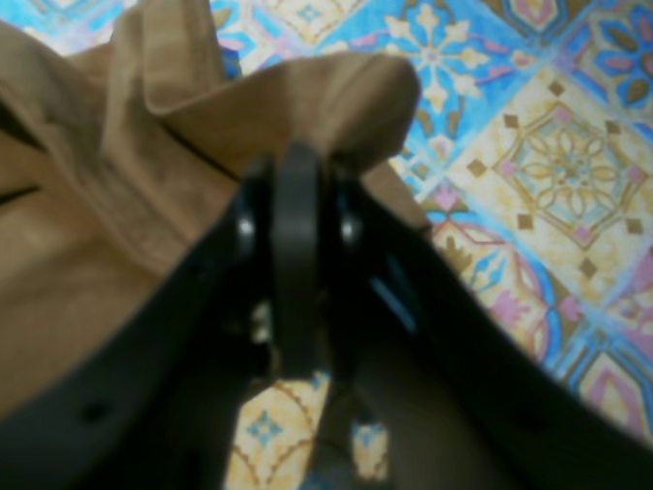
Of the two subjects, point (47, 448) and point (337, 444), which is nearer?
point (47, 448)

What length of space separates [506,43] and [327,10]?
9.4cm

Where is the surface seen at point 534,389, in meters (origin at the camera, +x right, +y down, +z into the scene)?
(0.024, 0.017, 0.063)

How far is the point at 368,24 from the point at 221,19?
74mm

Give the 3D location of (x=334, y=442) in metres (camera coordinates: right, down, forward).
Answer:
(0.003, 0.074, 0.202)

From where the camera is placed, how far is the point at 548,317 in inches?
8.99

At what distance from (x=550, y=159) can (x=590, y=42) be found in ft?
0.26

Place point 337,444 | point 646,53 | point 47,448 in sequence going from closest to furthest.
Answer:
1. point 47,448
2. point 337,444
3. point 646,53

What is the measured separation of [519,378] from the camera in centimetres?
6.5

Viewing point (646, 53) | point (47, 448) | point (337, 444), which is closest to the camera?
point (47, 448)

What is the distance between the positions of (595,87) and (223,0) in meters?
0.19

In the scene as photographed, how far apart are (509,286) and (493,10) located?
0.496 ft

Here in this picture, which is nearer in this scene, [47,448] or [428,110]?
[47,448]

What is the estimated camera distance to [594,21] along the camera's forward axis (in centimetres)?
28.7

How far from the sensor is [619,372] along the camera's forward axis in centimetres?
22.5

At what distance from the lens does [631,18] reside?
11.47 inches

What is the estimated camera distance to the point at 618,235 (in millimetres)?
246

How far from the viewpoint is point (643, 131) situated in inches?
10.53

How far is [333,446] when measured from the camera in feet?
0.66

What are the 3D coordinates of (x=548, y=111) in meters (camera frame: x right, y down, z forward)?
(0.109, -0.066, 0.263)

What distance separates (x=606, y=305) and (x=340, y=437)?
12.9cm

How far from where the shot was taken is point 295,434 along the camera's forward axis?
201mm
